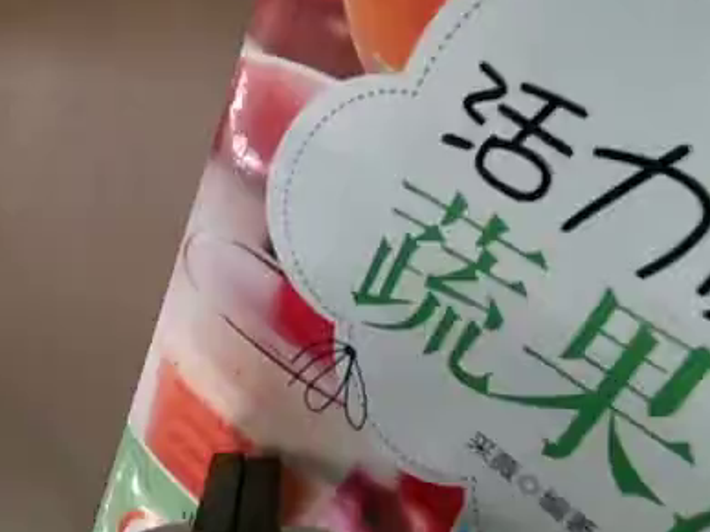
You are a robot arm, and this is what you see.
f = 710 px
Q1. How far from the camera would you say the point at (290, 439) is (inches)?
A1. About 6in

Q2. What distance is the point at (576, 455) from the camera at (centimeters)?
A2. About 12cm

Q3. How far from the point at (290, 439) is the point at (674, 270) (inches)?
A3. About 3in

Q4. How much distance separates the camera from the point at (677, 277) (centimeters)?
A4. About 11cm

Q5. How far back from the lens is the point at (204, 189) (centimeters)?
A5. About 15cm

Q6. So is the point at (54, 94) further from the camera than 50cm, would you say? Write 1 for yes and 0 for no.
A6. 0

